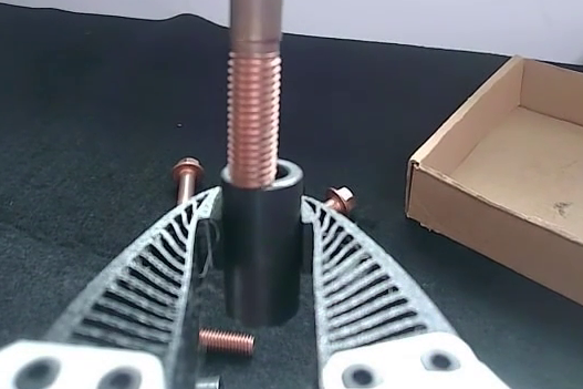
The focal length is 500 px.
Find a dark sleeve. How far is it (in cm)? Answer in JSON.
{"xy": [262, 252], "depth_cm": 11.7}
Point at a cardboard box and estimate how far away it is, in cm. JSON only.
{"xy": [544, 185], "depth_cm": 29.5}
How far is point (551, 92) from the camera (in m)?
0.345
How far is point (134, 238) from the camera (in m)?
0.290
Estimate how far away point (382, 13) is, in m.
0.461
